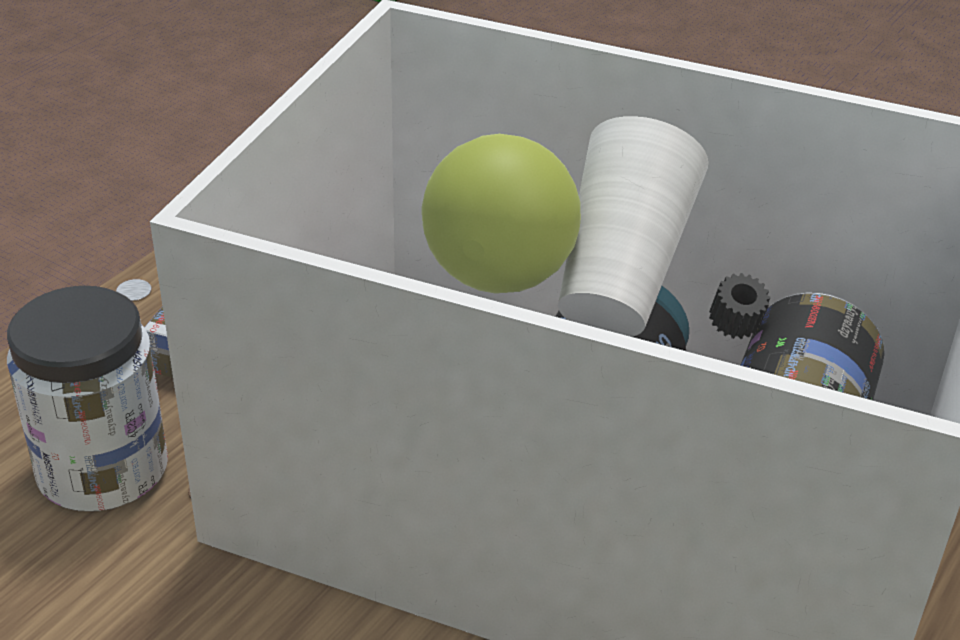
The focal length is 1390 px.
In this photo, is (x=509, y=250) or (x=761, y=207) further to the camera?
(x=761, y=207)

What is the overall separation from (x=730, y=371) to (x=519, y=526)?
154 mm

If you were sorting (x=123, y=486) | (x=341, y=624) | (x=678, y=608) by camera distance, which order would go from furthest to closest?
(x=123, y=486)
(x=341, y=624)
(x=678, y=608)

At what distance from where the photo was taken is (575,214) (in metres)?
0.693

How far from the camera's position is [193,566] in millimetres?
776

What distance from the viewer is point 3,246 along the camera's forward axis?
8.255 ft

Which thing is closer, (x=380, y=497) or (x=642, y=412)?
(x=642, y=412)

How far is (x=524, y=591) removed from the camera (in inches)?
27.75

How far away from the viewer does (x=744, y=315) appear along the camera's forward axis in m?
0.760

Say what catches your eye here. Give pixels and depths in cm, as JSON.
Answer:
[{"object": "jar", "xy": [87, 397], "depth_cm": 74.7}, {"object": "coin", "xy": [135, 289], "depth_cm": 97.0}]

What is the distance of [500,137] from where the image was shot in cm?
69.4

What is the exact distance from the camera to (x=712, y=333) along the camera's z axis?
88.4 centimetres

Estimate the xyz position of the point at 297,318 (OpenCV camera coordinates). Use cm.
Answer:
(-8.6, -0.1, 65.2)

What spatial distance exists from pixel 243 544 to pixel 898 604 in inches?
13.99

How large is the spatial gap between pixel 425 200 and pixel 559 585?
20.4 centimetres

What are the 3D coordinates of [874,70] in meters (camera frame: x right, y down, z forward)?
(0.890, -0.563, 3.125)

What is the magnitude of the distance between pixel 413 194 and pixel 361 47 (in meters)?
0.130

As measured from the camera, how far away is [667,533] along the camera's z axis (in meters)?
0.642
